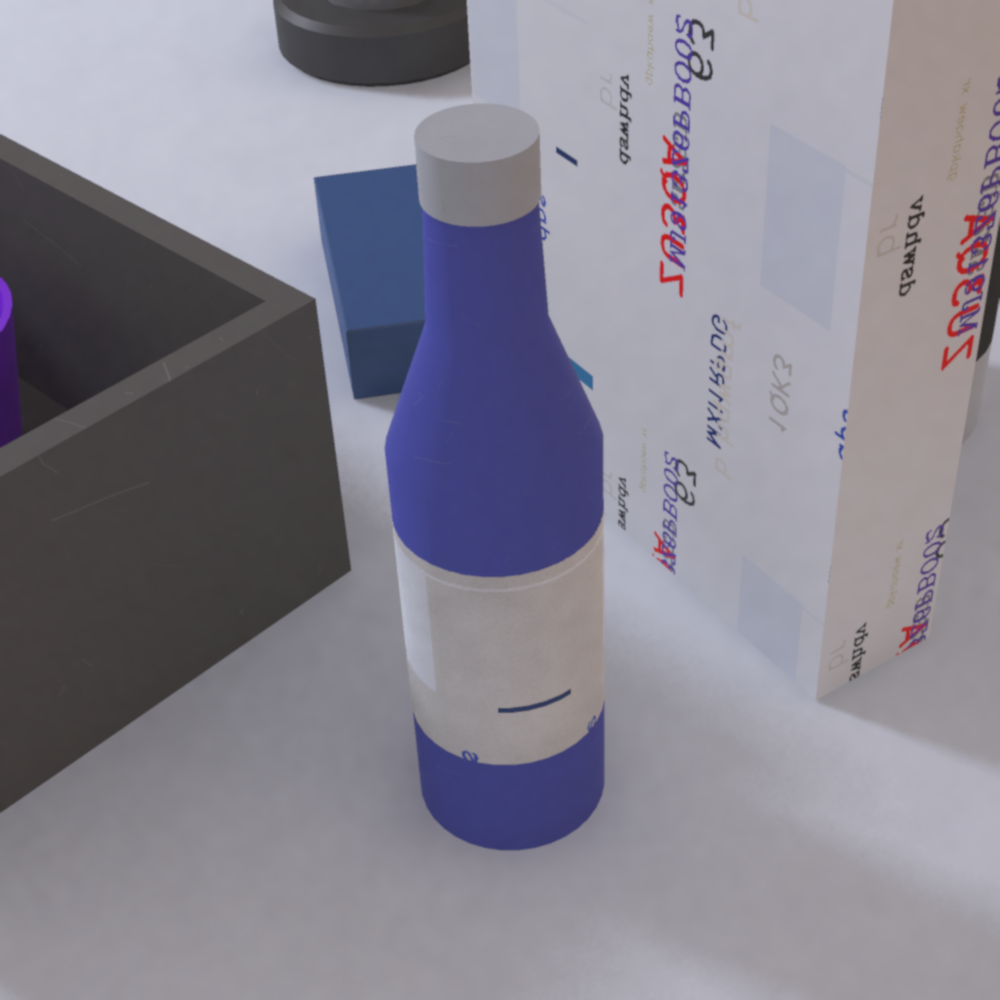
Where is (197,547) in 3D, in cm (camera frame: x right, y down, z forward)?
(-10.1, 1.6, 56.3)

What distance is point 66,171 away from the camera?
629mm

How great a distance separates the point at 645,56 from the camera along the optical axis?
0.511m

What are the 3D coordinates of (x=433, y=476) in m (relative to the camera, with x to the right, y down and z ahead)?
(-0.017, -0.006, 0.440)

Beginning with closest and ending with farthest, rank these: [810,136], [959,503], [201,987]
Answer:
[810,136]
[201,987]
[959,503]

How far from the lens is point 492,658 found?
473 mm

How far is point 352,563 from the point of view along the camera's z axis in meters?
0.634

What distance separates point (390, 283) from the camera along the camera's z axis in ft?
2.356

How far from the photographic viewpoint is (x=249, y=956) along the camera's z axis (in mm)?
500

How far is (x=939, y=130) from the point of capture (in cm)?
44.8

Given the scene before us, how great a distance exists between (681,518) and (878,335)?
0.137m

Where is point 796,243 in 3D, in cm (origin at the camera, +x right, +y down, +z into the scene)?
(8.5, -7.3, 48.2)

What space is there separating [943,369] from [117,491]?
0.256 metres

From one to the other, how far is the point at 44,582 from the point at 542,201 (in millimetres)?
218

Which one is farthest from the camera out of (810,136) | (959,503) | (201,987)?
(959,503)

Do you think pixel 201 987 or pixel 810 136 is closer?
pixel 810 136

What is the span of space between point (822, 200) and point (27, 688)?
285mm

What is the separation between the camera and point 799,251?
48.2cm

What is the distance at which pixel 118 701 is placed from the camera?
1.857 ft

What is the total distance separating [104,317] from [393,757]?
212 millimetres

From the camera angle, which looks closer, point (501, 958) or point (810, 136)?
point (810, 136)

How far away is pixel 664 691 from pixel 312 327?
17.1 centimetres
